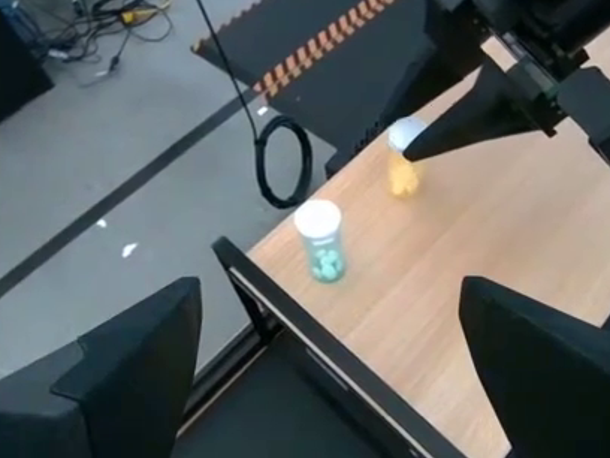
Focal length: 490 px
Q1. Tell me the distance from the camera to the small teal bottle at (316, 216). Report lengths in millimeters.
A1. ~274 mm

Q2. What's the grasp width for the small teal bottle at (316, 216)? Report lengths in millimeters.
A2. ~22 mm

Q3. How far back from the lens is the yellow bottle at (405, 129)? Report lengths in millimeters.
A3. ~291 mm

